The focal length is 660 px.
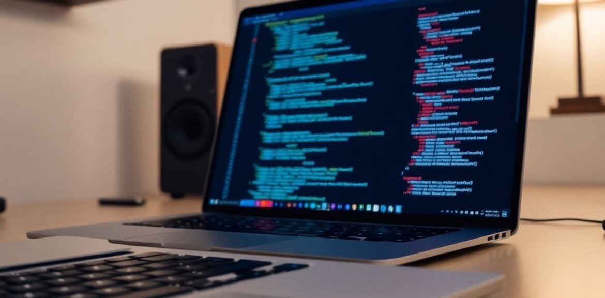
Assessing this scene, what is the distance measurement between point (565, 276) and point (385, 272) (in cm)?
15

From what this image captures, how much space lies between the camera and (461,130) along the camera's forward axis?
2.35 feet

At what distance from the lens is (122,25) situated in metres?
1.57

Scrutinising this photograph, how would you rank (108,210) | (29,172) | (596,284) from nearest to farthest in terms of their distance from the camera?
1. (596,284)
2. (108,210)
3. (29,172)

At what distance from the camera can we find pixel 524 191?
1.42 metres

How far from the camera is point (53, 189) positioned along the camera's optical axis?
1.41 m

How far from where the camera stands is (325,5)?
2.92 ft

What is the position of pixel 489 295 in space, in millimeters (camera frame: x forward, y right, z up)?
(401, 114, -89)

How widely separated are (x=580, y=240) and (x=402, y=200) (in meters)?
0.19

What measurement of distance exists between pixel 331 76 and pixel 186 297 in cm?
53

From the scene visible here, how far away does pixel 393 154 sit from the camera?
2.51 ft

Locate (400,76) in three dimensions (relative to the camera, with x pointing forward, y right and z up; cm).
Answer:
(78, 12, 9)

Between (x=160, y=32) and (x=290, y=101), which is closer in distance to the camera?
(x=290, y=101)

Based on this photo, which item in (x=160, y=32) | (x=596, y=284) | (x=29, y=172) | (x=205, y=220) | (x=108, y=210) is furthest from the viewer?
(x=160, y=32)

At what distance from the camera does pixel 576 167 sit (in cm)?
161

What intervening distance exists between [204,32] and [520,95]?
4.17 ft

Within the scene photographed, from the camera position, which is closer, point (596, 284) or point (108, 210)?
point (596, 284)

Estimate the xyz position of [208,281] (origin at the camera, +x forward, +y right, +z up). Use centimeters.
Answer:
(39, -5, -8)

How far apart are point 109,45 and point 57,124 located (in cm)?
24

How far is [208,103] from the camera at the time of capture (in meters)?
1.44

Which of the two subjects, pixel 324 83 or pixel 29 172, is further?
pixel 29 172

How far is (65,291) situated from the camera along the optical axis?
1.20 ft

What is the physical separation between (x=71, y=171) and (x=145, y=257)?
1052 millimetres
